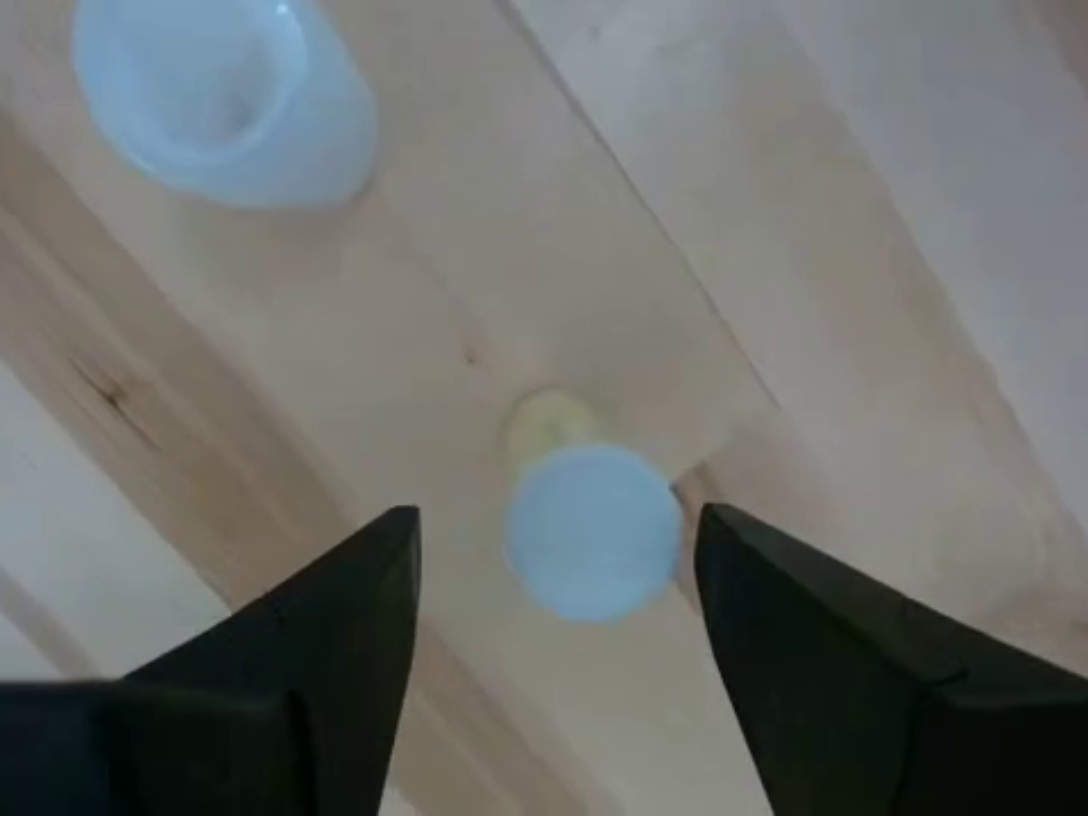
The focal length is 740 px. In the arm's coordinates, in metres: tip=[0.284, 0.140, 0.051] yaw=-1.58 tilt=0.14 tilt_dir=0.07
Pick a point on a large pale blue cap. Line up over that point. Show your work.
Large pale blue cap: pixel (592, 524)
Spot straight below the gripper: (561, 537)
Offset right in the picture ≈ 0.005 m
Offset up in the picture ≈ 0.002 m
Picture right, in the arm's axes = (cos(yaw), sin(yaw)) = (cos(-1.58), sin(-1.58)) = (-0.009, -1.000)
Picture up, in the arm's axes = (-sin(yaw), cos(yaw)) = (1.000, -0.009)
Move = offset right · picture right + offset up · picture up = 0.005 · (-0.009, -1.000) + 0.002 · (1.000, -0.009) = (0.002, -0.005) m
Goal = tip + move = (0.284, 0.140) + (0.002, -0.005) = (0.286, 0.135) m
Length of the move = √(0.002² + (-0.005)²) = 0.005 m
Lined up to begin with (within 0.02 m)? 0.005 < 0.02, so yes
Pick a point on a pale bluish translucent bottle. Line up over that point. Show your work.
Pale bluish translucent bottle: pixel (230, 100)
Spot straight below the gripper: (561, 537)
Offset right in the picture ≈ -0.047 m
Offset up in the picture ≈ 0.063 m
Picture right, in the arm's axes = (cos(yaw), sin(yaw)) = (cos(-1.58), sin(-1.58)) = (-0.009, -1.000)
Picture up, in the arm's axes = (-sin(yaw), cos(yaw)) = (1.000, -0.009)
Move = offset right · picture right + offset up · picture up = -0.047 · (-0.009, -1.000) + 0.063 · (1.000, -0.009) = (0.063, 0.046) m
Goal = tip + move = (0.284, 0.140) + (0.063, 0.046) = (0.347, 0.186) m
Length of the move = √(0.063² + 0.046²) = 0.078 m
Lined up to begin with (within 0.02 m)? 0.078 ≥ 0.02, so no
